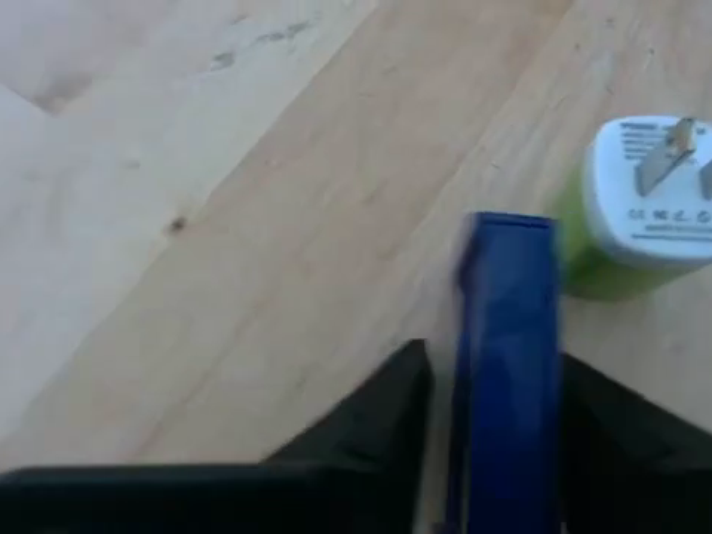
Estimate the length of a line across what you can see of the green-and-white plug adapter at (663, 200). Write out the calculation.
Physical span ≈ 2.8 cm
Endpoints: (663, 116), (663, 282)
Apparent span = 282 - 116 = 166 px
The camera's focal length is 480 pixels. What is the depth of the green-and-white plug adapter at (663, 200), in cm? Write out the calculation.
Distance = focal length · physical span / apparent span = 480 · 2.8 / 166 = 8.1 cm
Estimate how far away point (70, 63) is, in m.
0.11
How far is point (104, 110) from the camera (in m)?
0.10
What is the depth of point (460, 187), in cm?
10.6
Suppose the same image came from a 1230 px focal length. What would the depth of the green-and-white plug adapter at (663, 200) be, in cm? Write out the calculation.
Distance = focal length · physical span / apparent span = 1230 · 2.8 / 166 = 20.7 cm
